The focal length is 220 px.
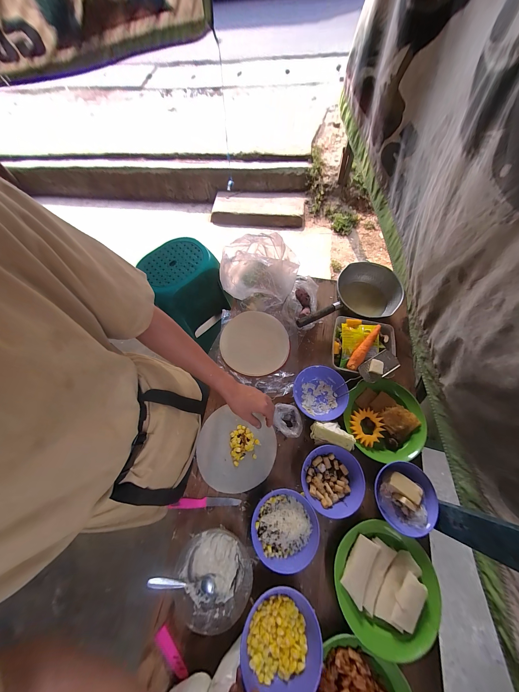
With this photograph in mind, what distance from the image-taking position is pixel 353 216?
90.93 inches

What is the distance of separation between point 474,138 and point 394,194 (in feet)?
1.587

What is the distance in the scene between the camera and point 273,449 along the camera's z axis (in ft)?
1.892

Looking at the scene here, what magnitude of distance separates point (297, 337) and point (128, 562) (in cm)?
152.0

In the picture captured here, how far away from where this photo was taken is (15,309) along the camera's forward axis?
17.7 centimetres

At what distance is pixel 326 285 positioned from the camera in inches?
32.40

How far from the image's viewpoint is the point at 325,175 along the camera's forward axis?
7.491 ft

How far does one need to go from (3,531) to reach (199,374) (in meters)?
0.309

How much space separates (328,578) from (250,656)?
0.201 meters

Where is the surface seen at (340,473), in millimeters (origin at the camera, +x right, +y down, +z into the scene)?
(208, 331, 568)

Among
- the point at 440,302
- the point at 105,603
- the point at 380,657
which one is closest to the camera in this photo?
the point at 380,657

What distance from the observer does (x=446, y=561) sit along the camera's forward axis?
52.96 inches

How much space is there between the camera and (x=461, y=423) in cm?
75.6

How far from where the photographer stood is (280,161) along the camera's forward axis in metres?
2.204

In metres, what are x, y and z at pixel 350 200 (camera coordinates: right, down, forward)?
(0.966, -1.546, 2.330)

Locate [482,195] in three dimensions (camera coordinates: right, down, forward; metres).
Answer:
(0.635, -0.428, 0.625)

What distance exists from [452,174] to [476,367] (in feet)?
2.162

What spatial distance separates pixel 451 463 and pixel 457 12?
5.976 feet

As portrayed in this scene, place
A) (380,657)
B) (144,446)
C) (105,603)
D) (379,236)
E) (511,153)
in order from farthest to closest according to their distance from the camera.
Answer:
1. (379,236)
2. (105,603)
3. (511,153)
4. (380,657)
5. (144,446)

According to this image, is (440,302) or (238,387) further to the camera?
(440,302)

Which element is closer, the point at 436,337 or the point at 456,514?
the point at 456,514

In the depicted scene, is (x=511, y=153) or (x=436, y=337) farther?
(x=436, y=337)

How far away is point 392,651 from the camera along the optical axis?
438mm
